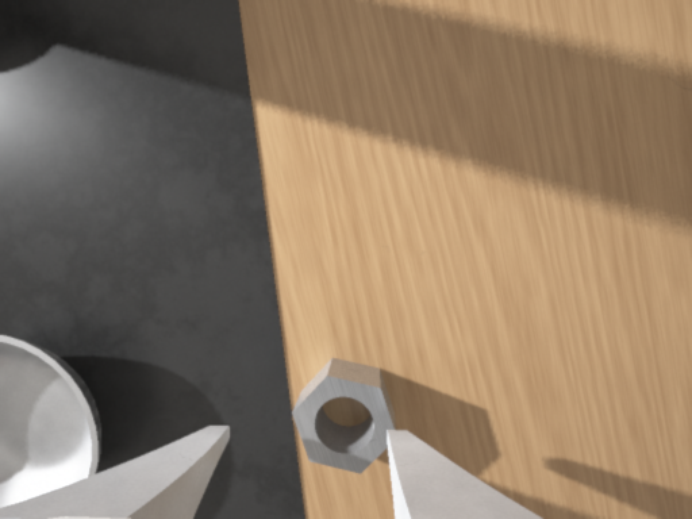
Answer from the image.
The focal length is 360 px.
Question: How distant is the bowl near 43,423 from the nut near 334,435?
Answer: 14.4 cm

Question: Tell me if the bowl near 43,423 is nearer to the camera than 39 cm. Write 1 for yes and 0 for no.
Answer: 1

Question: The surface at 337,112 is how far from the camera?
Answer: 15.7 cm

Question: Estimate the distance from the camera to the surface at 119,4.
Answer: 15.9 cm

